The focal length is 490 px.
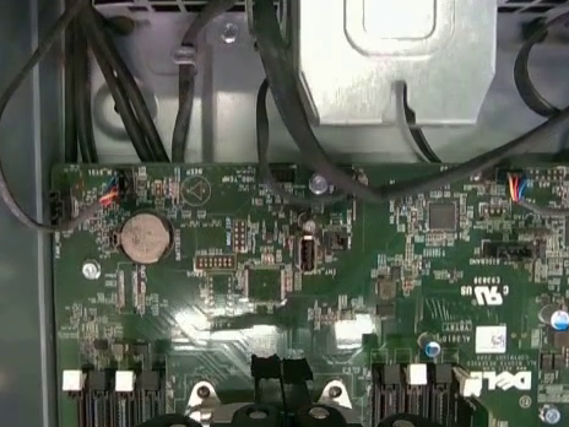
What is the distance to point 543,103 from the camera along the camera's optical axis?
0.194 meters

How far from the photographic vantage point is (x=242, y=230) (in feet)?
0.666

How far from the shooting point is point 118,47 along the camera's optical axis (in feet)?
0.681

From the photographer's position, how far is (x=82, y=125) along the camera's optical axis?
0.679ft

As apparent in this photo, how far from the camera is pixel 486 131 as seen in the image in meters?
0.220

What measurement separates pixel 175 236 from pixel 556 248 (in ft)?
0.529

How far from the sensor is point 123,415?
8.05 inches

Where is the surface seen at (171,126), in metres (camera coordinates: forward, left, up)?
(0.212, 0.051, 0.039)

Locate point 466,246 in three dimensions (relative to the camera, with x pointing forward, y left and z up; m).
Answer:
(0.211, -0.077, -0.014)

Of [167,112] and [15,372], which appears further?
[167,112]

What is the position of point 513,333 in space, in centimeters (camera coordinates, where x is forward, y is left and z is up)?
(21.6, -9.8, -5.1)

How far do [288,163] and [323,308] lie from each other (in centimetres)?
6.3

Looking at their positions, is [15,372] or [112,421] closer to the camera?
[15,372]

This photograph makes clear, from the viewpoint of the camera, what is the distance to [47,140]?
0.193 m

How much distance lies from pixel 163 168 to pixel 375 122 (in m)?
0.107

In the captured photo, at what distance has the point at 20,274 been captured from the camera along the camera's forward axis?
0.177 meters

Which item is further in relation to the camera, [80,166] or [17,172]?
[80,166]

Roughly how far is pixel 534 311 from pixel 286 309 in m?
0.106

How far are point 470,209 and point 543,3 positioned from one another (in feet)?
0.283

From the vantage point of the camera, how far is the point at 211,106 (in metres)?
0.211

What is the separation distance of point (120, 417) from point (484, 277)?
0.166 metres
